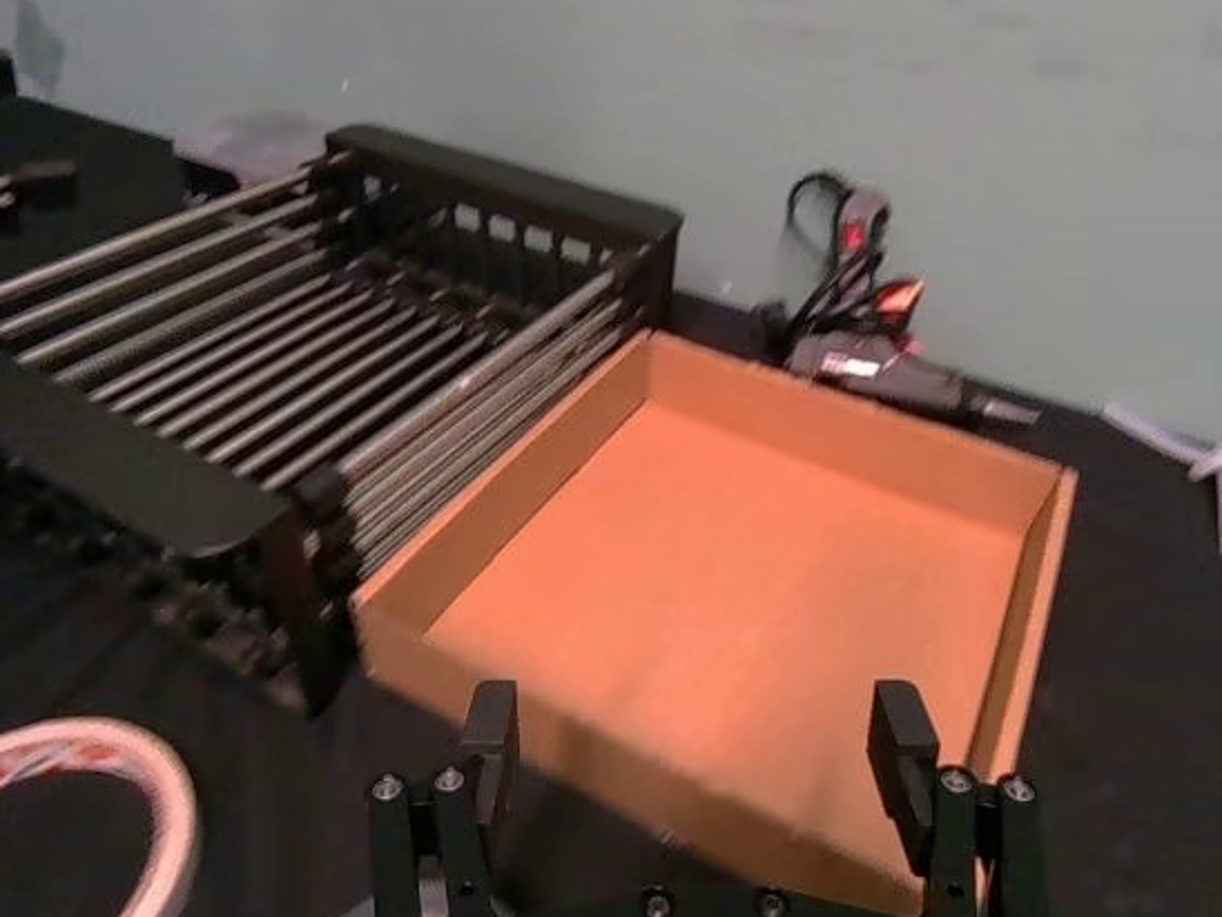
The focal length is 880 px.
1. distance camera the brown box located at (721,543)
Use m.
0.365 meters
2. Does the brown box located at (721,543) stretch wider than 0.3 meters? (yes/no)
no
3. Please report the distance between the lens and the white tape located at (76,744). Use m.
0.267 meters
